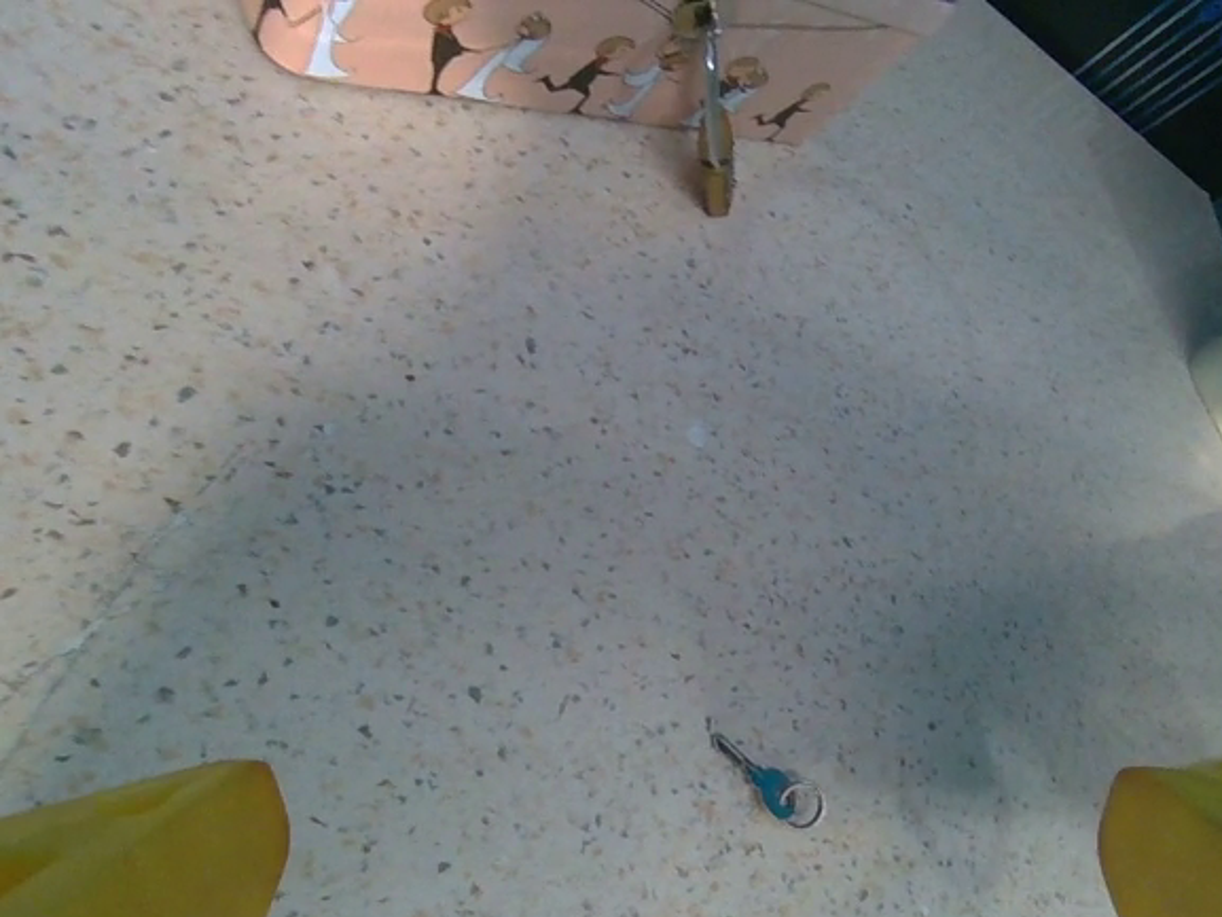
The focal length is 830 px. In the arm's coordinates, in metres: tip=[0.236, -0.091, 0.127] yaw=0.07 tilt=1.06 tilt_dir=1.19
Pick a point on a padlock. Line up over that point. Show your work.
Padlock: at (714, 172)
Going straight down, the gripper lands at: (364, 841)
Error right in the picture ≈ 0.082 m
Error up in the picture ≈ 0.230 m
Picture right, in the arm's axes = (cos(yaw), sin(yaw)) = (cos(0.07), sin(0.07)) = (0.998, 0.070)
Picture up, in the arm's axes = (-sin(yaw), cos(yaw)) = (-0.070, 0.998)
Move = error right × picture right + error up × picture up = 0.082 × (0.998, 0.070) + 0.230 × (-0.070, 0.998) = (0.066, 0.235) m
Target = tip + move = (0.236, -0.091) + (0.066, 0.235) = (0.302, 0.144) m
Length of the move = √(0.066² + 0.235²) = 0.244 m
Already lined up (within 0.02 m)? 0.244 ≥ 0.02, so no
